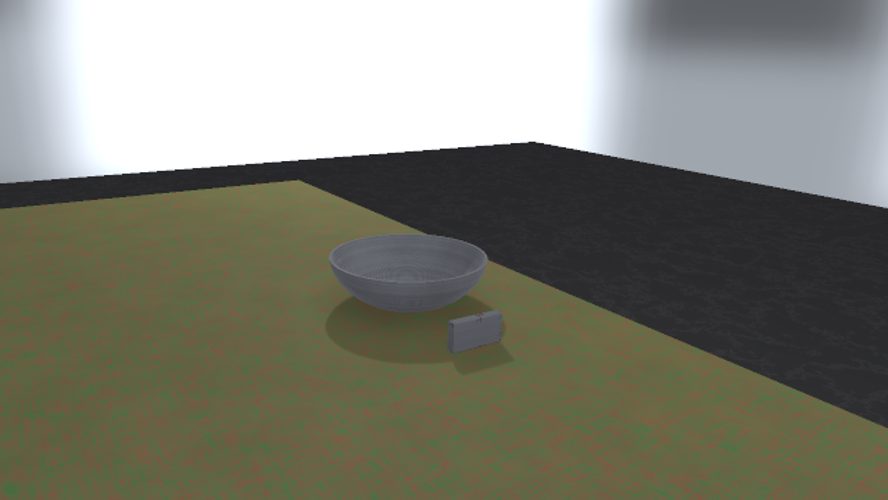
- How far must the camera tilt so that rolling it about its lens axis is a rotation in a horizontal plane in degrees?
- ~73°.
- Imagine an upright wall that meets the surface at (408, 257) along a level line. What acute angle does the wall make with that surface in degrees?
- ~38°.
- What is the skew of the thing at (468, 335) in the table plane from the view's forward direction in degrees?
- ~57°.
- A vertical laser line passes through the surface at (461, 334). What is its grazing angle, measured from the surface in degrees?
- ~0°.
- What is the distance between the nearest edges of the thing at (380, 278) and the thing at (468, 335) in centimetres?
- ~4.3 centimetres.
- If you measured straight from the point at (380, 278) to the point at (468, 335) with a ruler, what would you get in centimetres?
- ~17.6 centimetres.
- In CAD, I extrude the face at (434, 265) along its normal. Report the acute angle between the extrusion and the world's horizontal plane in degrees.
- ~45°.
